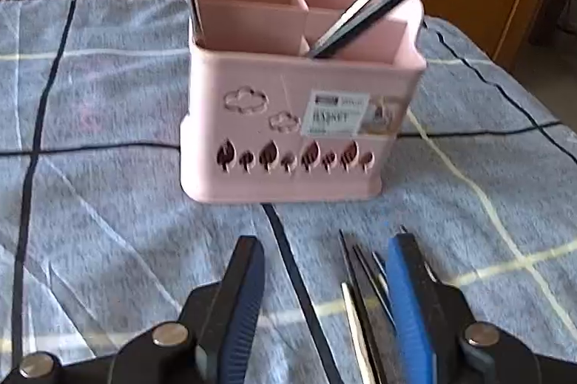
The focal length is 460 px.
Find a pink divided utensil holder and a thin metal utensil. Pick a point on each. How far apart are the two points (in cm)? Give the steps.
Pink divided utensil holder: at (277, 125), depth ~ 27.7 cm
Thin metal utensil: at (385, 4), depth ~ 22.5 cm
Offset in the image plane ~ 8.5 cm
Depth offset = 27.7 - 22.5 = 5.2 cm
Distance = sqrt(offset in the image plane**2 + depth offset**2) = sqrt(8.5**2 + 5.2**2) = 10.0 cm
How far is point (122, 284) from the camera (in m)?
0.224
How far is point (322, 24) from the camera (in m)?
0.292
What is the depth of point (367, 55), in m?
0.311
